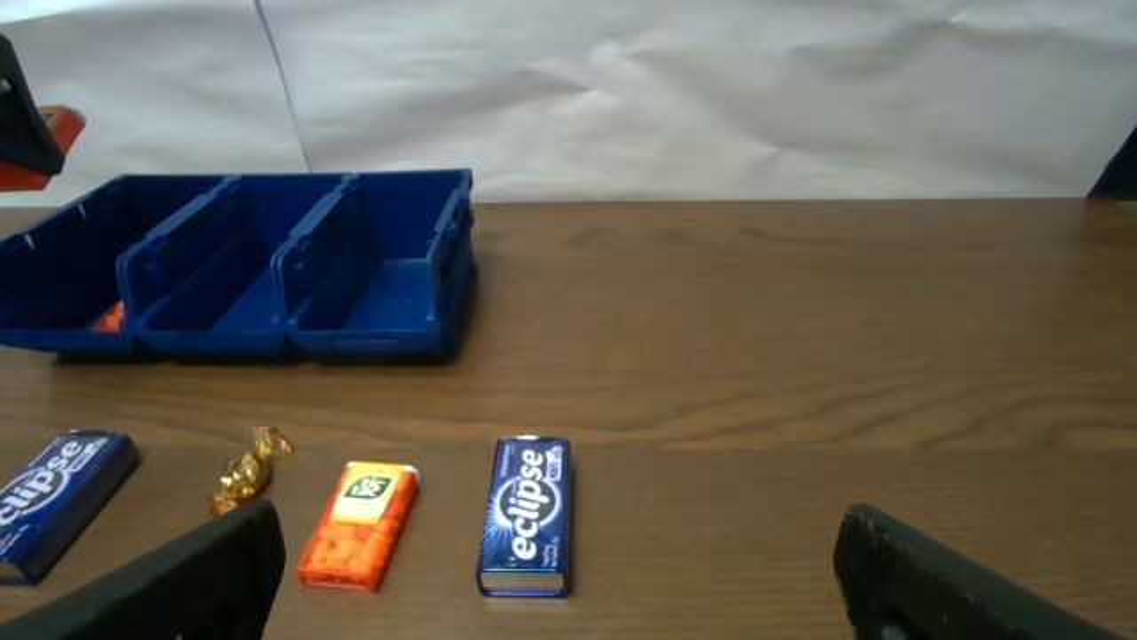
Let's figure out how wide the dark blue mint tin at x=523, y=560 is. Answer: 3.7 centimeters wide.
